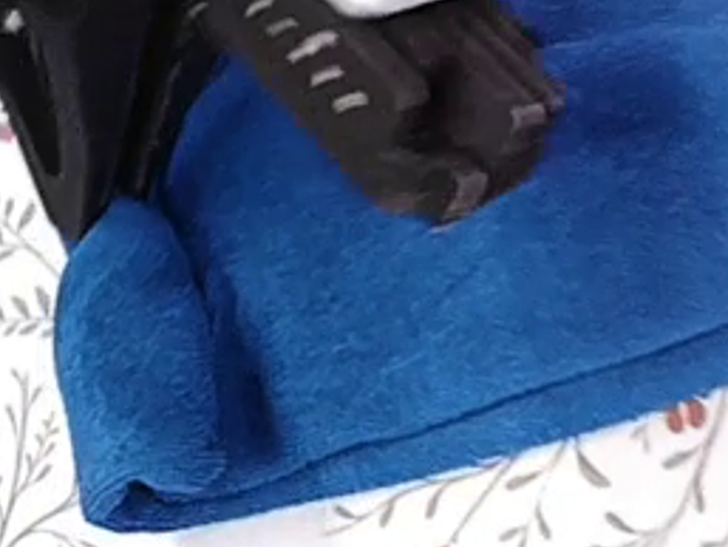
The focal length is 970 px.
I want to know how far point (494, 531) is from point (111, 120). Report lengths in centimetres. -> 12.5 centimetres
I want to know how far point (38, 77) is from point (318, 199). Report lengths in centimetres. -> 7.2 centimetres
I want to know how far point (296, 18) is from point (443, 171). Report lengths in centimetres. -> 2.9 centimetres
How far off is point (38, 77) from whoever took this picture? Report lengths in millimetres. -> 206 millimetres
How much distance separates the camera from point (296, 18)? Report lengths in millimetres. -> 129 millimetres
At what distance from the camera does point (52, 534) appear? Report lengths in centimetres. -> 22.7 centimetres
